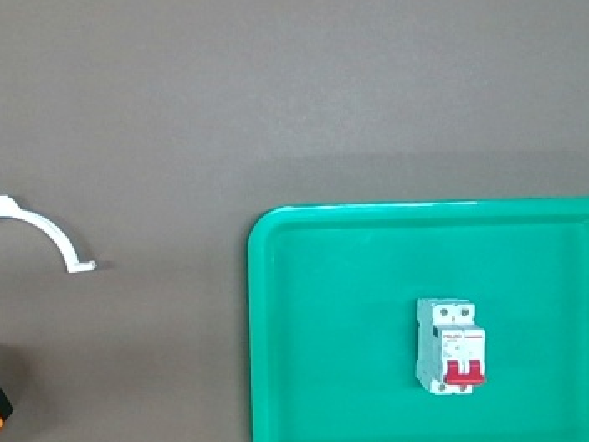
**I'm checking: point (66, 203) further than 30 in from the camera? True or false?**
False.

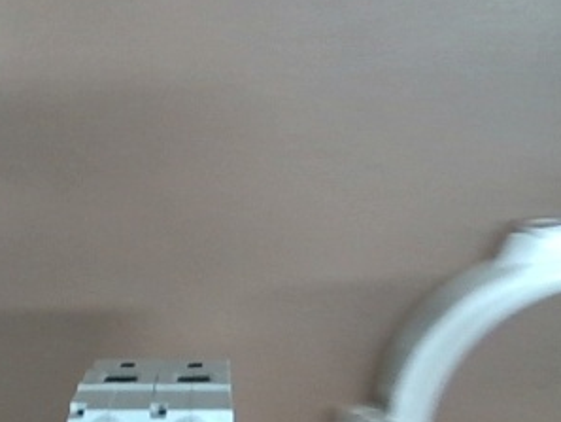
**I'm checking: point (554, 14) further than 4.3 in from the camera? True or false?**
True.

